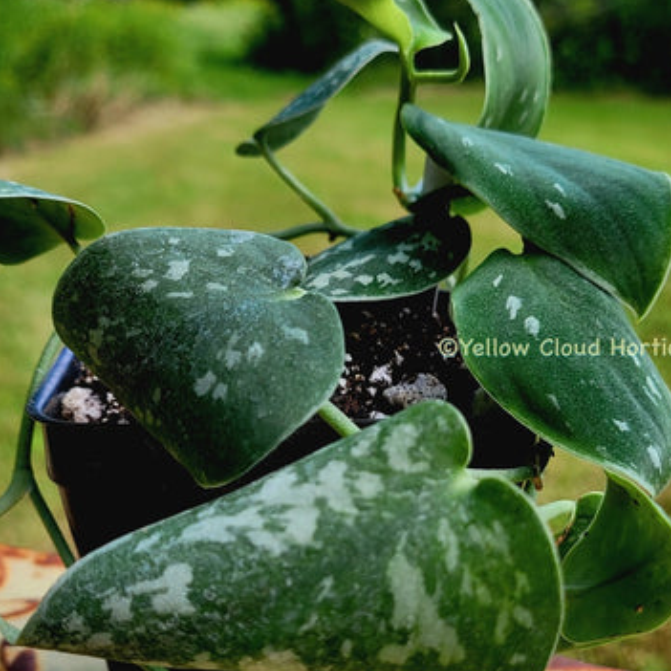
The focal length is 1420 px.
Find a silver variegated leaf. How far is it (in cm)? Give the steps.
Pixel: (333, 570)
Endpoints: (39, 605), (555, 551)
Apparent size = √((555 - 39)² + (605 - 551)²) = 519 px
True size ≈ 8.6 cm
Distance = focal length × true size / apparent size = 1420 × 8.6 / 519 = 23.5 cm
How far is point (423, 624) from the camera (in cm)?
23.2
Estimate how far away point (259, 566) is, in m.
0.234
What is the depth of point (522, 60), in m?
0.319
